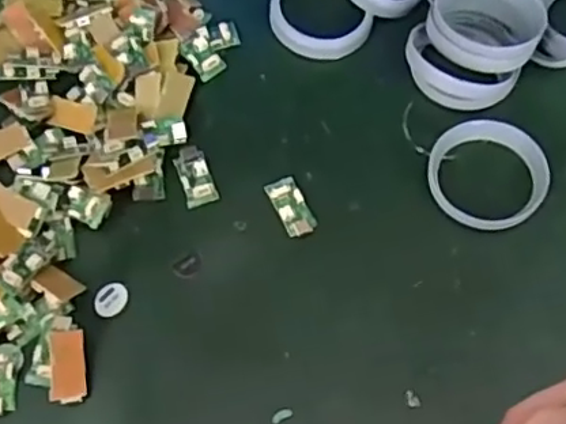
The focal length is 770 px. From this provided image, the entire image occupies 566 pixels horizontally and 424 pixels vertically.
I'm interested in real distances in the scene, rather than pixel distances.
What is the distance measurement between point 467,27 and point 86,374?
276 mm

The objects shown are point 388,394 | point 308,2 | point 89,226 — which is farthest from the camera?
point 308,2

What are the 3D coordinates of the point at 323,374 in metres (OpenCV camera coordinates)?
(0.018, 0.075, 0.353)

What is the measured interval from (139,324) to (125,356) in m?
0.016

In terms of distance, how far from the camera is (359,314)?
1.203 ft

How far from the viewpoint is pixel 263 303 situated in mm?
366

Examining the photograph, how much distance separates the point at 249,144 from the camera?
40.6 centimetres

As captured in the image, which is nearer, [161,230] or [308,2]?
[161,230]

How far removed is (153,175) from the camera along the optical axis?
39.1cm

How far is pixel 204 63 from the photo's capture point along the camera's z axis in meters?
0.421

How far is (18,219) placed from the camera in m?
0.383

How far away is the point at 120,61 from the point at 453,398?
247mm

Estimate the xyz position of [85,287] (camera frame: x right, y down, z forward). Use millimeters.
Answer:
(-96, 37, 372)

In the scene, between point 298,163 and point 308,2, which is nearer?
point 298,163

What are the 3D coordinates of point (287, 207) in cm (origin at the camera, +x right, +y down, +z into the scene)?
(0.2, -0.2, 38.7)

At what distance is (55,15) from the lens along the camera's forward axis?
44.0 centimetres

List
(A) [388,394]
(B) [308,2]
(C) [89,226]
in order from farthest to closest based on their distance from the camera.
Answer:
(B) [308,2] > (C) [89,226] > (A) [388,394]

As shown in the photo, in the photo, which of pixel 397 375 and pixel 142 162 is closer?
pixel 397 375

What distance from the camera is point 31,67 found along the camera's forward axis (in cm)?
42.9

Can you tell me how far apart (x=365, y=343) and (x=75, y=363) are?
0.132 meters

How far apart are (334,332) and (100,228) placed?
5.02 inches

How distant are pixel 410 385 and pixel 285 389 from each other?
0.057 m

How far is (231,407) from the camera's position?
1.115 feet
